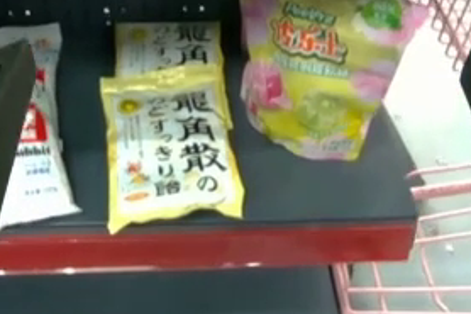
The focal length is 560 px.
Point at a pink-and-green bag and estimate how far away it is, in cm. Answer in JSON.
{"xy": [322, 28], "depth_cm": 49.7}
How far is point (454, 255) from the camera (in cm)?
97.4
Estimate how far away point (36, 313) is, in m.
0.832
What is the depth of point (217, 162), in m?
0.541
